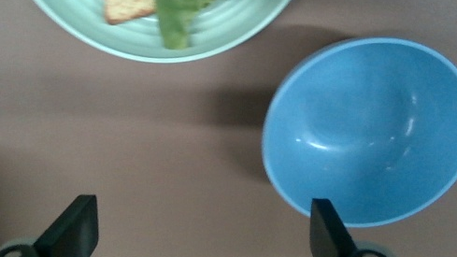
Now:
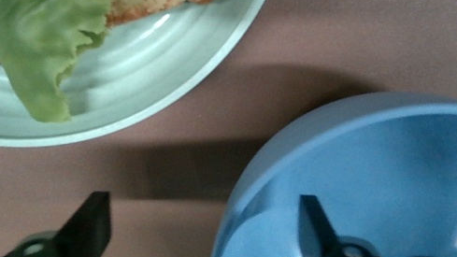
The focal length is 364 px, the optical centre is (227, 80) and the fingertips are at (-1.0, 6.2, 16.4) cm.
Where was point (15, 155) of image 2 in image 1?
[147, 67]
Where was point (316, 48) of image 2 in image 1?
[324, 16]
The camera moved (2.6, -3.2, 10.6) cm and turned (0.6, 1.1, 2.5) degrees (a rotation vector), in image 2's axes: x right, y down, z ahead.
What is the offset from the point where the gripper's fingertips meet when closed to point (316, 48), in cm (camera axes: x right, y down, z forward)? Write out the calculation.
Same point in image 1: (324, 16)
Lens distortion: small
Without the rotation = (324, 16) rotated by (-0.6, -1.1, -2.5) degrees = (314, 16)
Parallax in y = 16 - 48 = -32 px
Pixels from centre = 16 - 80 = -64 px
Depth = (focal length * move down - pixels from centre * move ahead) / parallax = (364 * (-3.2) - (-64) * 10.6) / (-32) = (-1164.8 - (-678.4)) / (-32) = -486.4 / (-32) = 15.2 cm
Right of the camera = (x - centre x) * depth / focal length = (316 - 227) * 15.2 / 364 = 3.7 cm
Down from the camera = (y - centre y) * depth / focal length = (48 - 80) * 15.2 / 364 = -1.3 cm
Offset = (right, down, depth) - fingertips = (3.7, -1.3, 15.2) - (-1.0, 6.2, 16.4) = (4.7, -7.5, -1.2) cm
Between the fingers? no
